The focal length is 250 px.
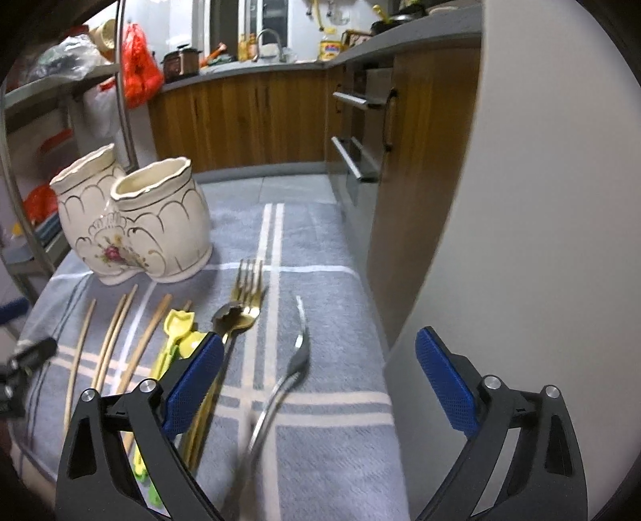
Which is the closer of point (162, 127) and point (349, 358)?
point (349, 358)

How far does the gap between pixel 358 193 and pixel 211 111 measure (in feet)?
3.812

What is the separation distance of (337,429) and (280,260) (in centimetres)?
15.5

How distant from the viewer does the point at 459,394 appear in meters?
0.067

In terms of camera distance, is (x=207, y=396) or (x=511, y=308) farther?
(x=207, y=396)

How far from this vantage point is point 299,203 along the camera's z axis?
305mm

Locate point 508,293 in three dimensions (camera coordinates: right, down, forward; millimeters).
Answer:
(102, 16, 105)

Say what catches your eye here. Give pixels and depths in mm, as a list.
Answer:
- silver metal fork (288,369): 151 mm

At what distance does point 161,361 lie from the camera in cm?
13.8

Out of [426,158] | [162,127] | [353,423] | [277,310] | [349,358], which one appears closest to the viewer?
[353,423]

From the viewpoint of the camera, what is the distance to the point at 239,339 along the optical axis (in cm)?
16.7

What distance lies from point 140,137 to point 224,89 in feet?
2.052

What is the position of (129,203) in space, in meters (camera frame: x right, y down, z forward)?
(-0.147, -0.047, 0.142)

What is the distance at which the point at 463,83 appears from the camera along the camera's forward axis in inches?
8.30

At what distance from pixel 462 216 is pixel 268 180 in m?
1.583

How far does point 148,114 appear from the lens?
3.659 feet

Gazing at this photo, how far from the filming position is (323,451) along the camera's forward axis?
0.362ft

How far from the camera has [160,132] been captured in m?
1.225
